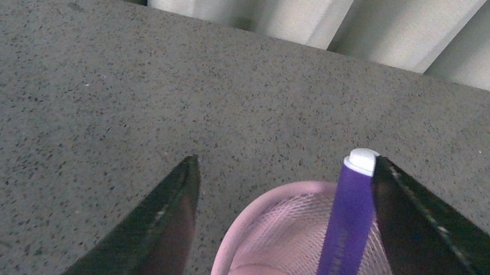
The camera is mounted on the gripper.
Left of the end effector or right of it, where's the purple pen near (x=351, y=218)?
Right

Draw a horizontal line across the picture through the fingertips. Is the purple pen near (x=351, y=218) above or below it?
Below

